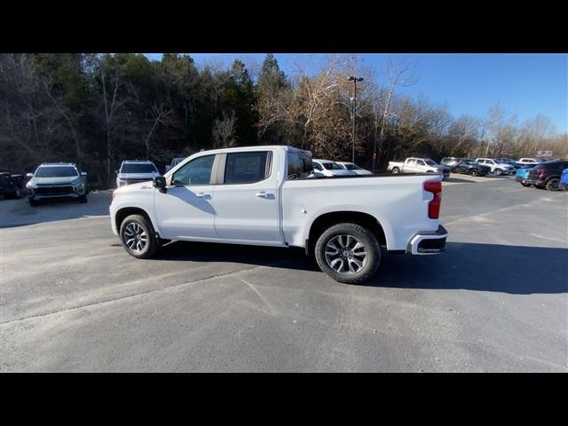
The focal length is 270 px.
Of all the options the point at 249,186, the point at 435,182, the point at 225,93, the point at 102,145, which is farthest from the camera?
the point at 225,93

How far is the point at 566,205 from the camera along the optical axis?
37.0ft

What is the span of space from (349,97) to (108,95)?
24959 millimetres

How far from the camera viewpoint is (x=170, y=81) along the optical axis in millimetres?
30719

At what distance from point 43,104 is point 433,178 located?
3039cm

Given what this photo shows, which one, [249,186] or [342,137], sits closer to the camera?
[249,186]

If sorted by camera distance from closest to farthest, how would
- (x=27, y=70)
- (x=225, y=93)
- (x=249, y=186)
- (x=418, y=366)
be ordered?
1. (x=418, y=366)
2. (x=249, y=186)
3. (x=27, y=70)
4. (x=225, y=93)

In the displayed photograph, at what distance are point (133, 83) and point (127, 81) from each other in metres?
0.72

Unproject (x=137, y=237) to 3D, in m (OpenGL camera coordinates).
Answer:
(-2.65, -0.44, -4.85)

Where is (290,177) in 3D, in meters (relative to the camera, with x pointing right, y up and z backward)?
(0.10, 0.56, -4.16)

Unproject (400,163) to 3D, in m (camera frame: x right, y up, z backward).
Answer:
(13.18, 5.56, -30.36)

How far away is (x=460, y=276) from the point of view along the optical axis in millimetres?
4133

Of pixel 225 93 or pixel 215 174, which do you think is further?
pixel 225 93

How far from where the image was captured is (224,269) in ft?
14.4

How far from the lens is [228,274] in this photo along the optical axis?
418 cm

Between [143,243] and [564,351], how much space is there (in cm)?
570

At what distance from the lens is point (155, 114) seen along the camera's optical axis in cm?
2909

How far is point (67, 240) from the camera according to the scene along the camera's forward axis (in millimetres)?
6246

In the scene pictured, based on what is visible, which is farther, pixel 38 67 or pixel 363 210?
pixel 38 67

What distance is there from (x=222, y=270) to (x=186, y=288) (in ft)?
2.37

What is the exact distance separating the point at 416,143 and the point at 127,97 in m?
39.7

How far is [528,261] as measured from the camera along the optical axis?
479 cm

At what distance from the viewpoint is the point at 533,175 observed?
1781 cm
